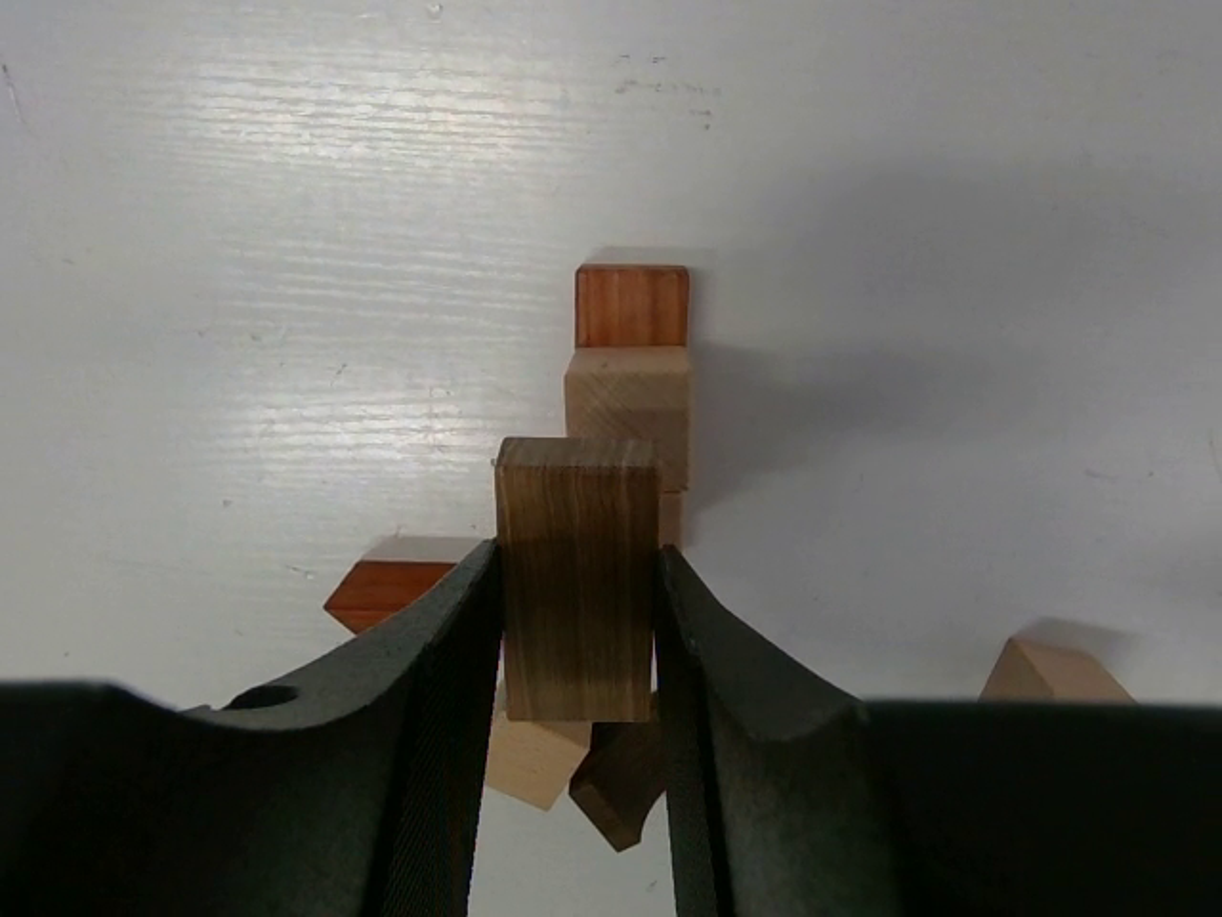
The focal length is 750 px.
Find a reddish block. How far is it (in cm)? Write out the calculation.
Location: (634, 304)
Opposite edges: (575, 305), (688, 305)
Size in pixels = 688 − 575 = 113 px
Physical size ≈ 2.9 cm
Depth = focal length × physical size / size in pixels = 750 × 2.9 / 113 = 19.2 cm
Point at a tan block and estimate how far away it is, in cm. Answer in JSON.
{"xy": [627, 409], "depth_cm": 16.0}
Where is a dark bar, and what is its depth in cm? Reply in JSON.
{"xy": [577, 574], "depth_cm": 13.9}
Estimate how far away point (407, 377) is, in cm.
21.9
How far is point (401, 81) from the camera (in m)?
0.192
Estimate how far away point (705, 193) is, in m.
0.198
